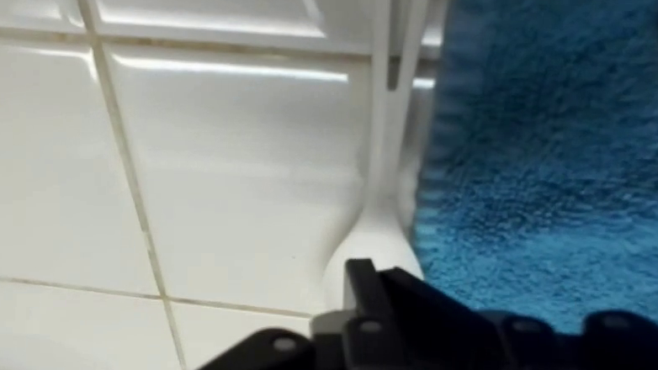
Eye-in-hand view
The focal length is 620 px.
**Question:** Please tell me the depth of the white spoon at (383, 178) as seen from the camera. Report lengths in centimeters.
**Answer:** About 17.3 centimeters

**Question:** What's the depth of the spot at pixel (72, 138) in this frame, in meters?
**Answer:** About 0.175 meters

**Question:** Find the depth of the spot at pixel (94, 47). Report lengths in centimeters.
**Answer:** About 15.2 centimeters

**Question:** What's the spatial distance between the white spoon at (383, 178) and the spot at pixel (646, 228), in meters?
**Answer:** About 0.069 meters

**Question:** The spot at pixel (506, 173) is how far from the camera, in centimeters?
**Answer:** About 16.2 centimeters

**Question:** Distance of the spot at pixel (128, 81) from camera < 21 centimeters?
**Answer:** Yes

